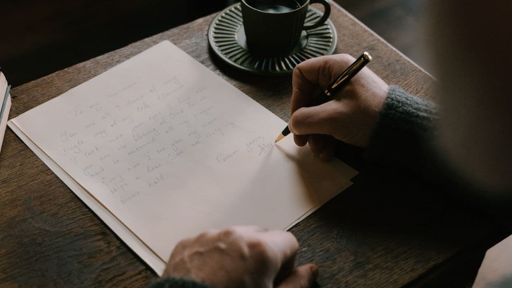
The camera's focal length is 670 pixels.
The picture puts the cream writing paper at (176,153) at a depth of 676 mm.
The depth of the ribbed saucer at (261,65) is 763 mm.
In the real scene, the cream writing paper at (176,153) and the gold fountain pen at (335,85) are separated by 173 mm, point to point.
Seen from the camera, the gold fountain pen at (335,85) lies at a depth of 669 mm.
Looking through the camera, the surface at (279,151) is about 680 mm away.
